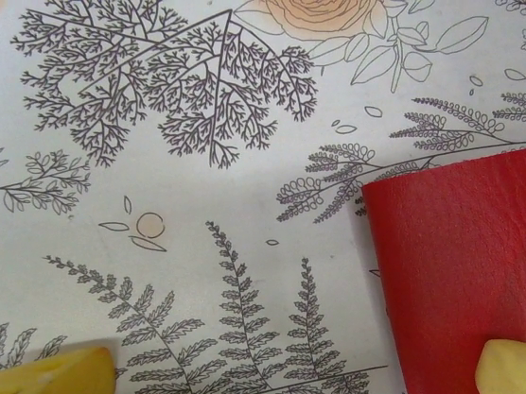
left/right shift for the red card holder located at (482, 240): 0.047 m right
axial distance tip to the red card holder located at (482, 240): 0.014 m
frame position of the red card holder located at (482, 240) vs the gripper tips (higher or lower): higher
